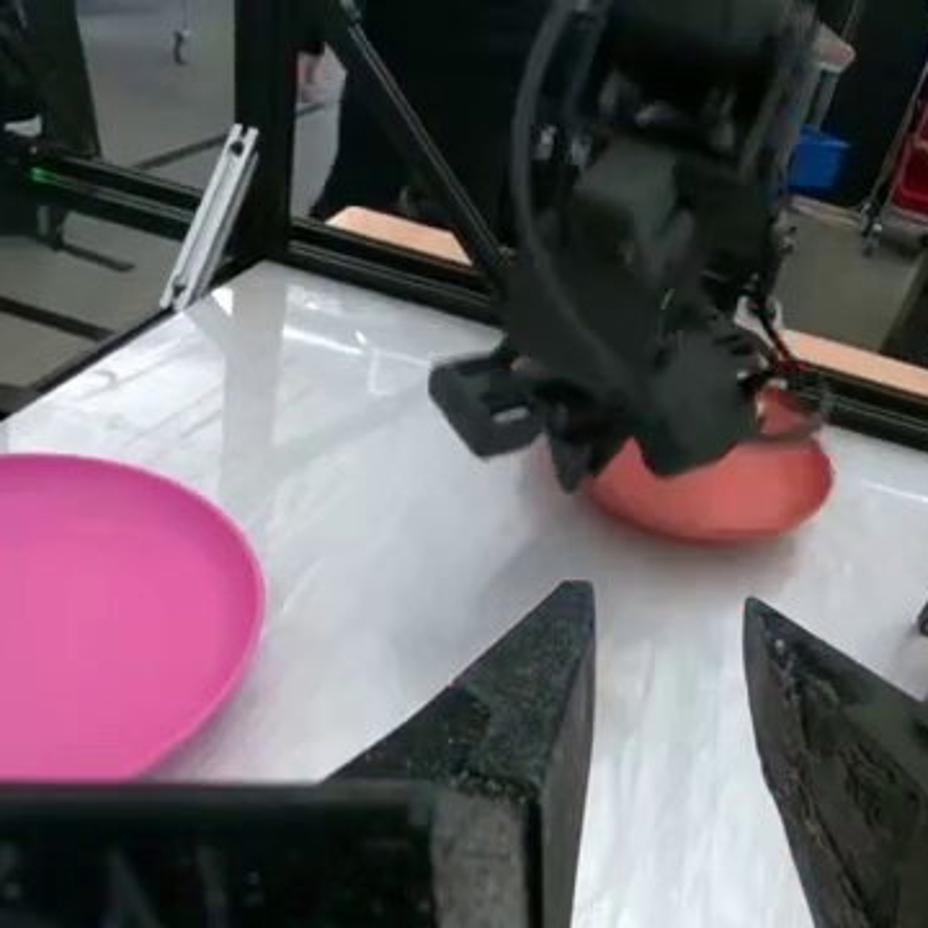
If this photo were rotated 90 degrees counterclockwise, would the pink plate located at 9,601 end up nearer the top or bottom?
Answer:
bottom
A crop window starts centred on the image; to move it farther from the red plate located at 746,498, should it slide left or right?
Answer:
left
